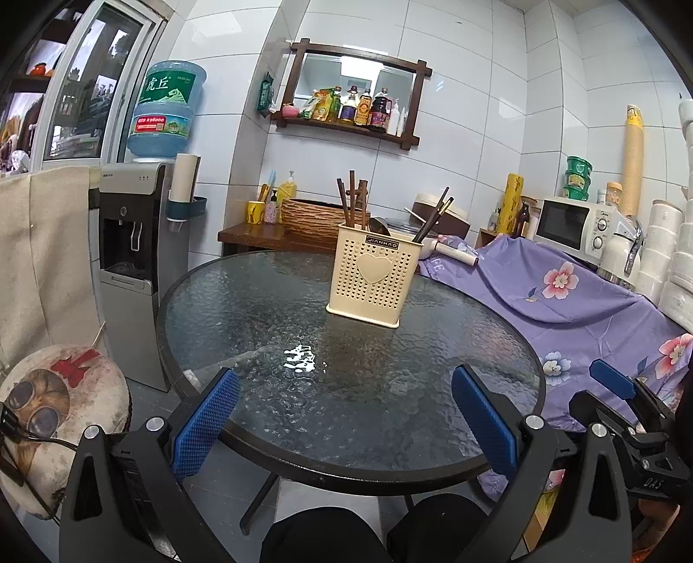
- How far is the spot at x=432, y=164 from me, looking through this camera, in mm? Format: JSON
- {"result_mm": 1285}
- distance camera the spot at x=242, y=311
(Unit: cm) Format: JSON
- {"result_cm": 42}
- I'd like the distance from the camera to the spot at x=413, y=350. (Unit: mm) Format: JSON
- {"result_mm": 414}
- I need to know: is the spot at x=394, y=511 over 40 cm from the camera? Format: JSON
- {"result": true}
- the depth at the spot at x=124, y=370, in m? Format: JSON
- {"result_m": 0.88}
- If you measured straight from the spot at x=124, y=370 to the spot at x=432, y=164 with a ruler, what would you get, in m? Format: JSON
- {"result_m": 1.89}
